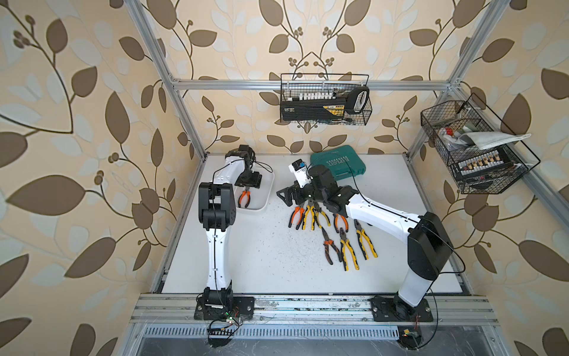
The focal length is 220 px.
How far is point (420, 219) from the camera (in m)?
0.493
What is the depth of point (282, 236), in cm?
93.0
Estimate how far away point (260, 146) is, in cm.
123.3
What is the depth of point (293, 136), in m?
1.174
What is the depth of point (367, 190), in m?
1.079
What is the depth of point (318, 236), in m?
0.928
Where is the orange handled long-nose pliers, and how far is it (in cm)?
(327, 242), 90.3 cm
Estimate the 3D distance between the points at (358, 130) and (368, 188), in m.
0.305
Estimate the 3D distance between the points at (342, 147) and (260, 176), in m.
0.498
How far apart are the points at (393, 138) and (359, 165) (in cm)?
25.7
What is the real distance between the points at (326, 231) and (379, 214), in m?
0.430
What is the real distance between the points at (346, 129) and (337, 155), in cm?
14.4
